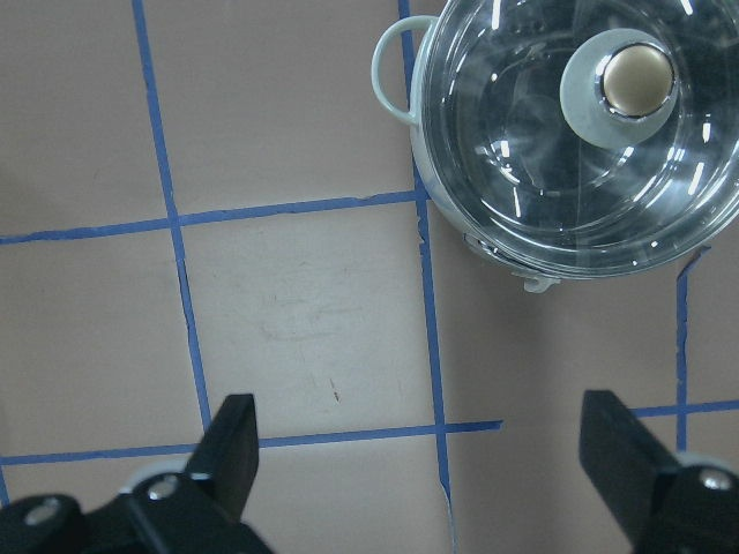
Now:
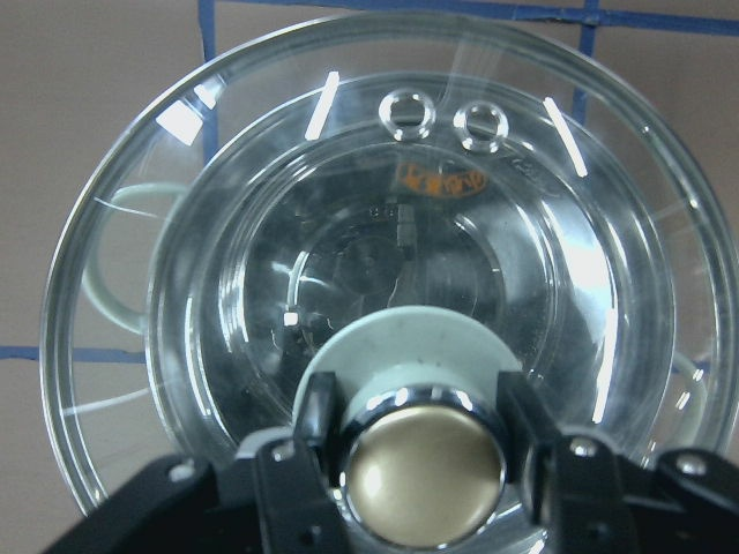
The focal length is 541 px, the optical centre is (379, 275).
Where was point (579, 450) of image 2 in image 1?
moved
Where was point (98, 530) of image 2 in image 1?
on the gripper
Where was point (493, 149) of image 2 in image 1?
out of view
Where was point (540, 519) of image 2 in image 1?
on the gripper
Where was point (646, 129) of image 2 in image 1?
out of view
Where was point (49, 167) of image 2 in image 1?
[298, 67]
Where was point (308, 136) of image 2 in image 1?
out of view
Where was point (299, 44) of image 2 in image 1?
out of view
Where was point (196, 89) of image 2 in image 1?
out of view
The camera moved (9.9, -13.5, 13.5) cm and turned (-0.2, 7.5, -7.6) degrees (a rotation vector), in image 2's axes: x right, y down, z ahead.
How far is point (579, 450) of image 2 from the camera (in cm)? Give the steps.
Match in image 1: it moved, so can't triangulate
Depth ≈ 10.9 cm
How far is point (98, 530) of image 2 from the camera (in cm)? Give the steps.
Match in image 1: it moves with the camera, so can't triangulate
Depth ≈ 8.8 cm
